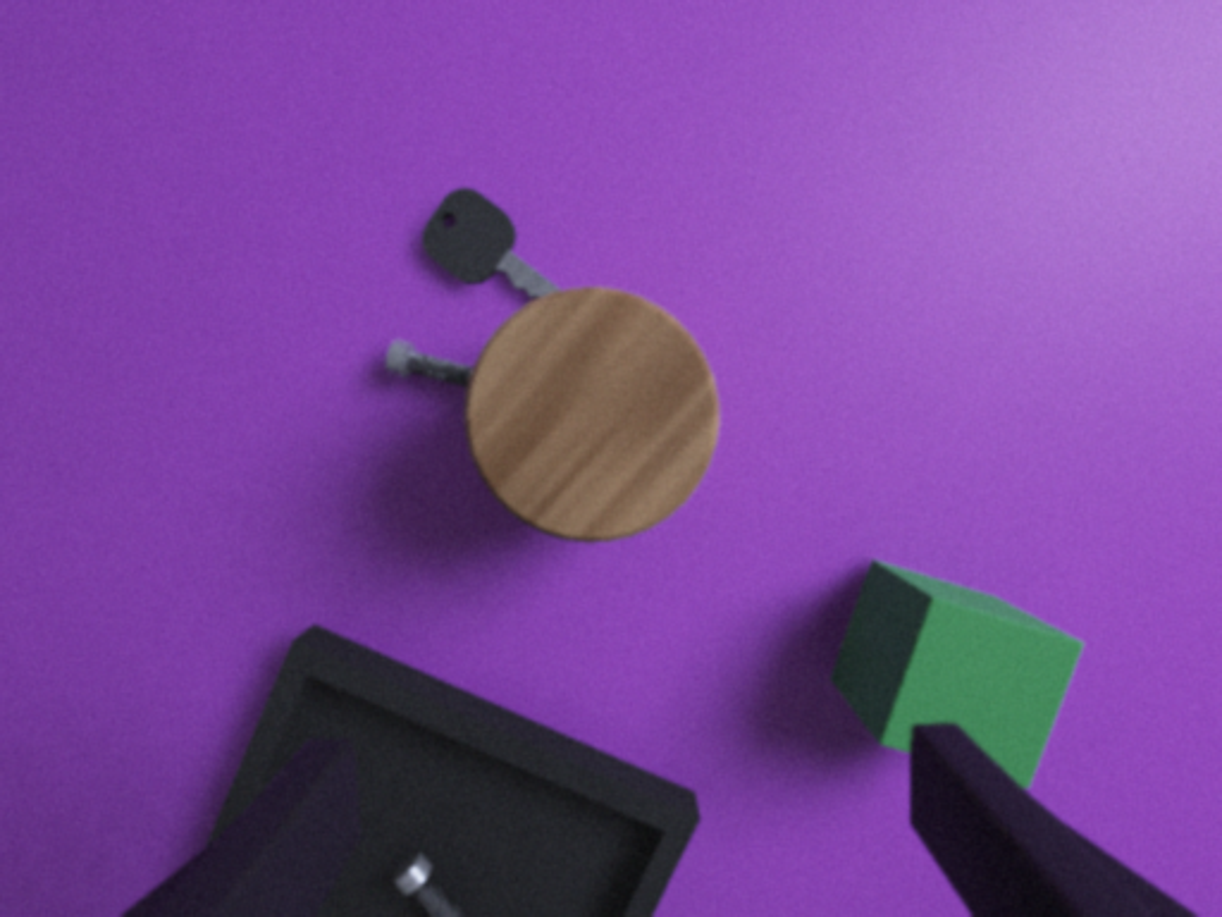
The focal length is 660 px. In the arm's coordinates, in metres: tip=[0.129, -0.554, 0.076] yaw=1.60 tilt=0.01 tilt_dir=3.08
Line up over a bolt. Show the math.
Bolt: pixel (423, 364)
Where the gripper would land: (625, 608)
Gap right in the image ≈ -0.050 m
Gap up in the image ≈ 0.068 m
Image right, in the arm's axes = (cos(yaw), sin(yaw)) = (cos(1.60), sin(1.60)) = (-0.029, 1.000)
Image up, in the arm's axes = (-sin(yaw), cos(yaw)) = (-1.000, -0.029)
Move = gap right · image right + gap up · image up = -0.050 · (-0.029, 1.000) + 0.068 · (-1.000, -0.029) = (-0.067, -0.052) m
New position = tip + move = (0.129, -0.554) + (-0.067, -0.052) = (0.062, -0.606) m
Length of the move = √((-0.067)² + (-0.052)²) = 0.085 m
Lined up before moving (within 0.02 m)? 0.085 ≥ 0.02, so no
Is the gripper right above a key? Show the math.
Key: pixel (478, 242)
Where the gripper would land: (625, 608)
Gap right in the image ≈ -0.034 m
Gap up in the image ≈ 0.099 m
Image right, in the arm's axes = (cos(yaw), sin(yaw)) = (cos(1.60), sin(1.60)) = (-0.029, 1.000)
Image up, in the arm's axes = (-sin(yaw), cos(yaw)) = (-1.000, -0.029)
Move = gap right · image right + gap up · image up = -0.034 · (-0.029, 1.000) + 0.099 · (-1.000, -0.029) = (-0.098, -0.037) m
New position = tip + move = (0.129, -0.554) + (-0.098, -0.037) = (0.031, -0.591) m
Length of the move = √((-0.098)² + (-0.037)²) = 0.105 m
Lined up (within 0.02 m)? 0.105 ≥ 0.02, so no
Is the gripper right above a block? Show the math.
Block: pixel (953, 667)
Where the gripper would land: (625, 608)
Gap right in the image ≈ 0.072 m
Gap up in the image ≈ -0.004 m
Image right, in the arm's axes = (cos(yaw), sin(yaw)) = (cos(1.60), sin(1.60)) = (-0.029, 1.000)
Image up, in the arm's axes = (-sin(yaw), cos(yaw)) = (-1.000, -0.029)
Move = gap right · image right + gap up · image up = 0.072 · (-0.029, 1.000) + (-0.004) · (-1.000, -0.029) = (0.002, 0.072) m
New position = tip + move = (0.129, -0.554) + (0.002, 0.072) = (0.131, -0.482) m
Length of the move = √(0.002² + 0.072²) = 0.072 m
Lined up (within 0.02 m)? 0.072 ≥ 0.02, so no
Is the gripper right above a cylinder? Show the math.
Cylinder: pixel (590, 414)
Where the gripper would land: (625, 608)
Gap right in the image ≈ -0.005 m
Gap up in the image ≈ 0.055 m
Image right, in the arm's axes = (cos(yaw), sin(yaw)) = (cos(1.60), sin(1.60)) = (-0.029, 1.000)
Image up, in the arm's axes = (-sin(yaw), cos(yaw)) = (-1.000, -0.029)
Move = gap right · image right + gap up · image up = -0.005 · (-0.029, 1.000) + 0.055 · (-1.000, -0.029) = (-0.055, -0.007) m
New position = tip + move = (0.129, -0.554) + (-0.055, -0.007) = (0.074, -0.561) m
Length of the move = √((-0.055)² + (-0.007)²) = 0.055 m
Lined up (within 0.02 m)? 0.055 ≥ 0.02, so no
